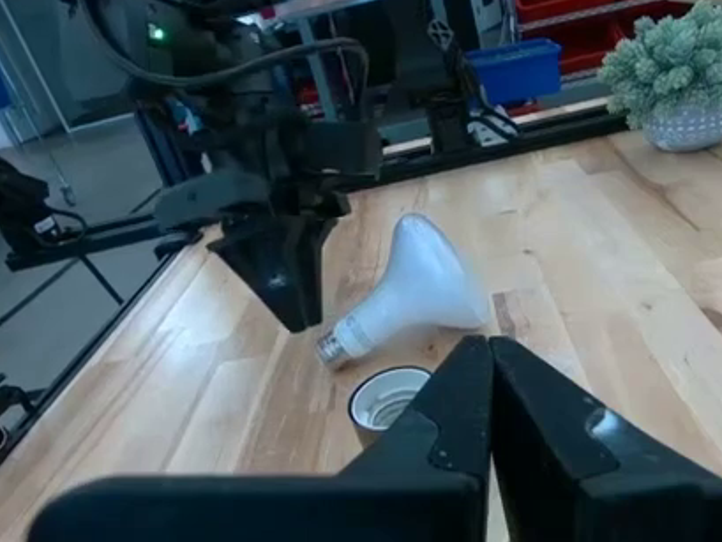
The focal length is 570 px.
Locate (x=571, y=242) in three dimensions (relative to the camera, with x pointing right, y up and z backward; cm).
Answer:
(17.9, 2.4, -47.1)

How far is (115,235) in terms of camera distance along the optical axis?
808mm

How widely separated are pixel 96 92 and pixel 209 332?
9.95 inches

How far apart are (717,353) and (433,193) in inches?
15.25

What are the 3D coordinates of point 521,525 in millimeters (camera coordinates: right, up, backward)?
(22, -35, -78)

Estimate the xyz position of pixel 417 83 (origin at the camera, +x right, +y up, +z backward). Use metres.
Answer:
(0.068, 0.221, -0.674)

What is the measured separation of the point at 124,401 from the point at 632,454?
0.455 metres

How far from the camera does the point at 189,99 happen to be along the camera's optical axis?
0.349 metres

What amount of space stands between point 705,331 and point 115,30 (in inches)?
14.63

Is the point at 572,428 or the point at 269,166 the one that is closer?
the point at 572,428

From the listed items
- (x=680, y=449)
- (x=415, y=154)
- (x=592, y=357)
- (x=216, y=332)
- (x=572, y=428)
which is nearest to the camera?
(x=572, y=428)

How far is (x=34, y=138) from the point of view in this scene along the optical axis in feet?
13.510

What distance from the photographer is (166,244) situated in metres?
0.747

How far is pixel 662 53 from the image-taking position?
1.699ft

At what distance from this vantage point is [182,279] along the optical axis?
0.635 m

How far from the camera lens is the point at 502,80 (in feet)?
5.001

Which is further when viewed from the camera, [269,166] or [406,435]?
[269,166]

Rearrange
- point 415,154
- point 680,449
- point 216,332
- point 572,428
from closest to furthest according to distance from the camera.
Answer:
point 572,428 → point 680,449 → point 216,332 → point 415,154

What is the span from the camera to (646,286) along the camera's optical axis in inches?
15.30

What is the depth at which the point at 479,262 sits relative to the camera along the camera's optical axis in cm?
48.9

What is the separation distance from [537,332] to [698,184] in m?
0.255

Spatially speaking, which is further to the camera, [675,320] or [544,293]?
[544,293]

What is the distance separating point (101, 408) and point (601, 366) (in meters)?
0.361
